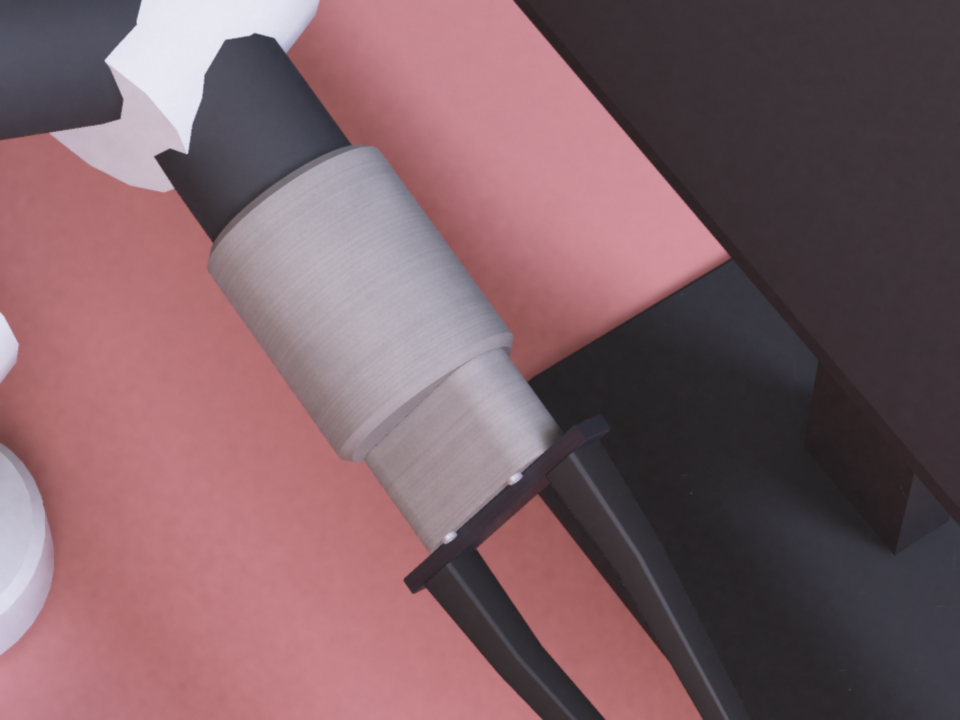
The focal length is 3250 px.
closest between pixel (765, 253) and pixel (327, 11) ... Pixel (765, 253)
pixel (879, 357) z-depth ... 108 cm
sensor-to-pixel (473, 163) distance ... 129 cm
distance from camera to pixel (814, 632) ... 117 cm
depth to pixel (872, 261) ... 104 cm
